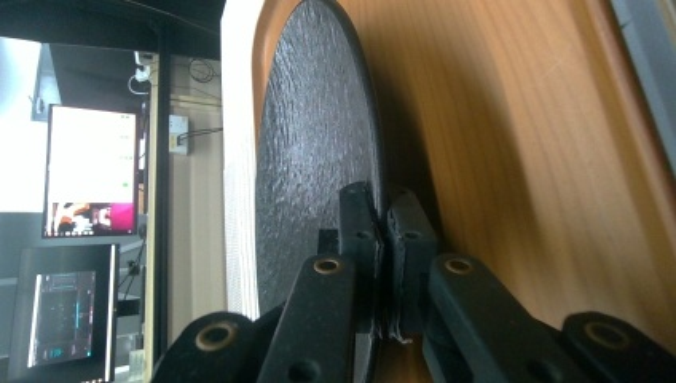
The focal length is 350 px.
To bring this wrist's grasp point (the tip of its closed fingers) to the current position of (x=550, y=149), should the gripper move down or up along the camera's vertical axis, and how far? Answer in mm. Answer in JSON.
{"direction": "up", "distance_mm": 19}

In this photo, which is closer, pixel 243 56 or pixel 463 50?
pixel 463 50

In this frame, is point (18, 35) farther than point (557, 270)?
Yes

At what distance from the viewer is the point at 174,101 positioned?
5.087 ft

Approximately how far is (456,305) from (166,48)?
150.7 cm

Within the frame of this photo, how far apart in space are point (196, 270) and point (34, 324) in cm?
71.4

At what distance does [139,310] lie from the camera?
1.67 m

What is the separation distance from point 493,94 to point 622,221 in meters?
0.05

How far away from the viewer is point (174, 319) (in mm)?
1330

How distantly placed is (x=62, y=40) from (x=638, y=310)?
5.195 ft

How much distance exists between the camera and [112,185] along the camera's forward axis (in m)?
1.64

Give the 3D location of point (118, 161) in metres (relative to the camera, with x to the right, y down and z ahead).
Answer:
(-1.069, -0.140, 1.666)

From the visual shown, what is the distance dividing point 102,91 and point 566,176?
7.092 ft

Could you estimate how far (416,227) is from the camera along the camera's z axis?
8.2cm

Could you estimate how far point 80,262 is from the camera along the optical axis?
1.55 meters

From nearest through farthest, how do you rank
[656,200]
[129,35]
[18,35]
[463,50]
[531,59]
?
[656,200] → [531,59] → [463,50] → [18,35] → [129,35]

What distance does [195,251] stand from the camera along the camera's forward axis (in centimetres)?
143.5

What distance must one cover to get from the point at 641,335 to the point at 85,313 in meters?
1.93

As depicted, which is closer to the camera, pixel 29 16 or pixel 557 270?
pixel 557 270

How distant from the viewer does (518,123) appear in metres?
0.10

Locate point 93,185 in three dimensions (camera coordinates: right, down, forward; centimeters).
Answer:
(-114.4, -2.3, 159.7)

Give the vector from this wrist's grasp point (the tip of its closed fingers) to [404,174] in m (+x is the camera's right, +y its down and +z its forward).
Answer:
(0.016, -0.014, 0.021)

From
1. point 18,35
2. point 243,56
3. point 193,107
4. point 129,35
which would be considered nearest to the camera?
point 243,56

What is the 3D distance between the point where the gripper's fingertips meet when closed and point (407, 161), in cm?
3.0

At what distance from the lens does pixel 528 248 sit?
9.7cm

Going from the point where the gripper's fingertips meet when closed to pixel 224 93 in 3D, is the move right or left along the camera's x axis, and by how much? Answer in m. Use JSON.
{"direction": "left", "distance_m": 0.192}

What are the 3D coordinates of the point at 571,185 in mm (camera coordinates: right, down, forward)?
(59, -1, 87)
